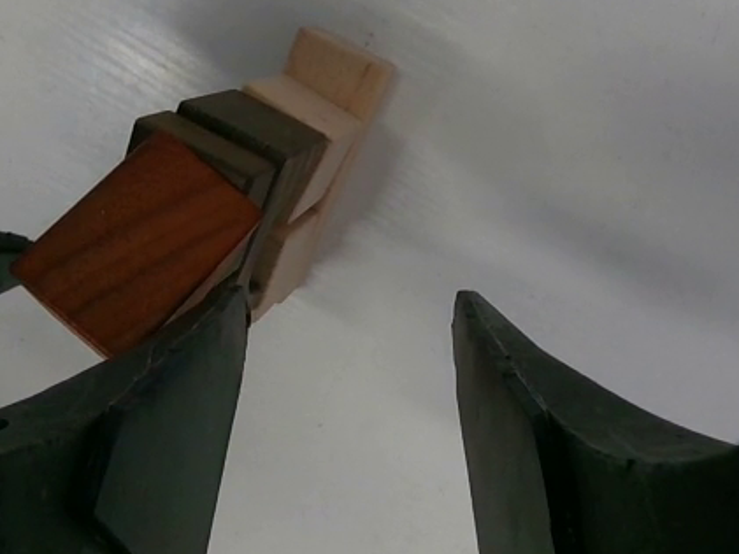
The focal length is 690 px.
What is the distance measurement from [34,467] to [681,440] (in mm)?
62

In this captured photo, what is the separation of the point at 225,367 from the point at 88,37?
16.3 cm

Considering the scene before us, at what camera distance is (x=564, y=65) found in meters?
0.202

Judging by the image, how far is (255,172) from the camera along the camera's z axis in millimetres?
148

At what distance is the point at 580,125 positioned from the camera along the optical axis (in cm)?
20.7

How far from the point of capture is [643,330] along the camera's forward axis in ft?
0.739

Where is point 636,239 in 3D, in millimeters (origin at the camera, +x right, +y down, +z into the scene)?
(83, -12, 215)

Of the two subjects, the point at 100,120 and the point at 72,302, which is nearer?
the point at 72,302

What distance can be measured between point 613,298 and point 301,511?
0.155 m

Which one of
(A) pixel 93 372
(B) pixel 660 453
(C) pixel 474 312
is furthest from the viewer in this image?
(C) pixel 474 312

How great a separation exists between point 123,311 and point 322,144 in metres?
0.069

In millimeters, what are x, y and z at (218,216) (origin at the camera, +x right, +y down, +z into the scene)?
(-31, -13, 142)

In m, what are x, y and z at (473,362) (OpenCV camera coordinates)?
(0.017, 0.014, 0.118)

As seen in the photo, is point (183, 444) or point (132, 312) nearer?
point (183, 444)

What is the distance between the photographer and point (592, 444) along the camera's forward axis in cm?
7.0

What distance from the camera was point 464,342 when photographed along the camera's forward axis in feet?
0.422

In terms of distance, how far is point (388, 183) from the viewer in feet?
0.753

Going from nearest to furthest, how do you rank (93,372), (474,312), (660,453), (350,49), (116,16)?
(660,453) → (93,372) → (474,312) → (350,49) → (116,16)

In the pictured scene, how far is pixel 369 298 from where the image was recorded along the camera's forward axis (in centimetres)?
24.7

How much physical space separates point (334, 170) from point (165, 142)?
0.232 feet

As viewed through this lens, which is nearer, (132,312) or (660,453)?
(660,453)

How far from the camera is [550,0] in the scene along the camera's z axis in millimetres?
196

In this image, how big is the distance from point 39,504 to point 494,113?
179 millimetres
